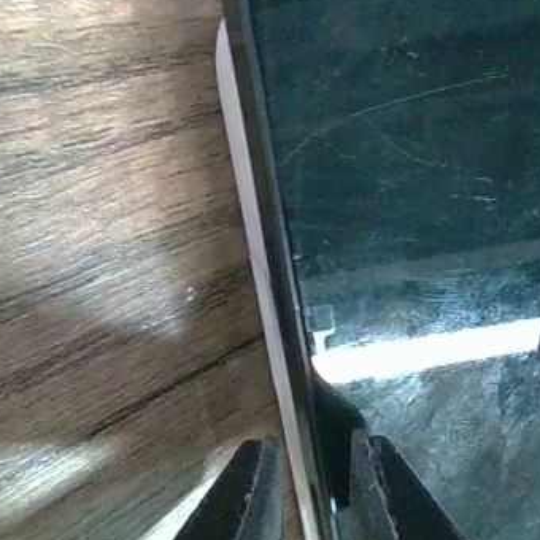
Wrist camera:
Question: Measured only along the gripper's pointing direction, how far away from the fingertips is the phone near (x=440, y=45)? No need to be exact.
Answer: ~19 mm

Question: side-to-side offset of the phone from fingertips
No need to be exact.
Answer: right 17 mm

